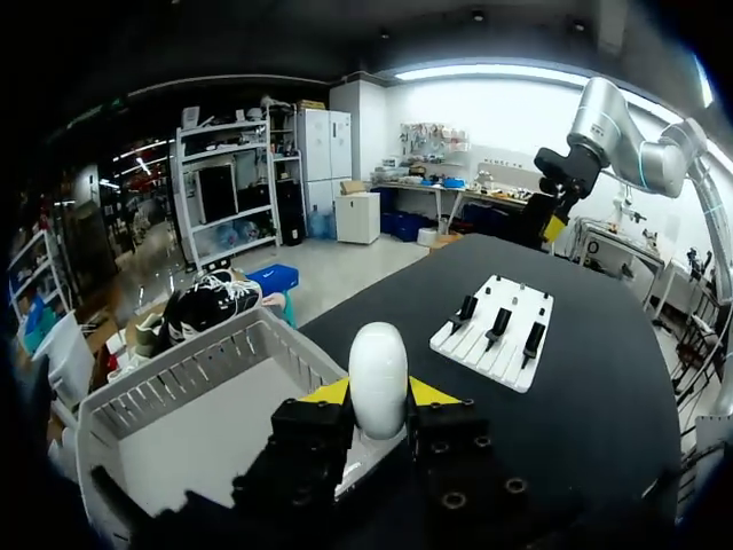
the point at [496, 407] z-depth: 0.24m.
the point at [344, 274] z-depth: 2.26m.
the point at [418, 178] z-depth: 3.07m.
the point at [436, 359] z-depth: 0.32m.
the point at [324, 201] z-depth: 3.25m.
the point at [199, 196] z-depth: 1.98m.
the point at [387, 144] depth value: 3.58m.
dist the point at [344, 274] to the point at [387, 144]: 2.68m.
